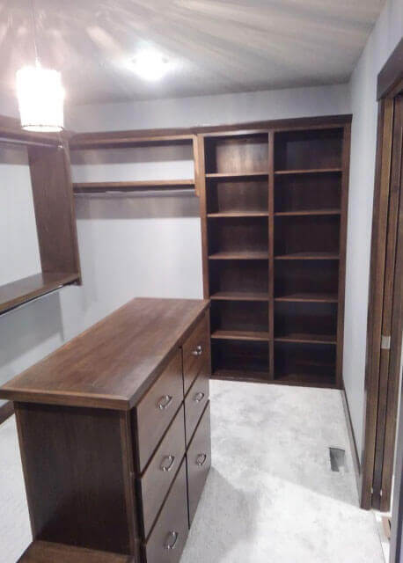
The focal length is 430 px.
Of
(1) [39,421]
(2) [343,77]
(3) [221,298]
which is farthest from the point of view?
(3) [221,298]

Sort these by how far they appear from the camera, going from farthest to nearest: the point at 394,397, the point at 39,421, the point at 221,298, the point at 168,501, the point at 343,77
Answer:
the point at 221,298, the point at 343,77, the point at 394,397, the point at 168,501, the point at 39,421

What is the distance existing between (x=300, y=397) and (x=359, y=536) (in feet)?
3.97

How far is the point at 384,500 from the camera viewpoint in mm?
1894

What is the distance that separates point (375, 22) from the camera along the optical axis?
1.68 m

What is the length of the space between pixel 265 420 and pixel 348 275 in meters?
1.04

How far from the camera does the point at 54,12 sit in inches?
59.2

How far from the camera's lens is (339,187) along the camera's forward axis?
2951 mm

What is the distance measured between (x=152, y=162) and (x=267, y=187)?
0.88 meters

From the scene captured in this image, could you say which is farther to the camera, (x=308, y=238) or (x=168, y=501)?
(x=308, y=238)

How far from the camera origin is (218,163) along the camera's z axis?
3102mm

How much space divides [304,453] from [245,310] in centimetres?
122

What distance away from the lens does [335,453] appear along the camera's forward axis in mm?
2312

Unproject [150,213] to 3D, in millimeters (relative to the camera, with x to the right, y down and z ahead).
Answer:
(-389, -515, 3266)

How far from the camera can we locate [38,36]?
1.74 m

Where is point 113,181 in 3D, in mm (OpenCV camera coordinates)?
(-664, -758, 3279)

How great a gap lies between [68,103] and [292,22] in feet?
6.39

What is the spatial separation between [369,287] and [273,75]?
1.42 m

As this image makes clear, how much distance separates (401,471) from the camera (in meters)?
1.11

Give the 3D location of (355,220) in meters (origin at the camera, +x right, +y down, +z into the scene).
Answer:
(0.85, -0.33, 2.37)

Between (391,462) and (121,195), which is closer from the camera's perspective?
(391,462)

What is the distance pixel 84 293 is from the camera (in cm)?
353

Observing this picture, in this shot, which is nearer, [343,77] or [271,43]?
[271,43]
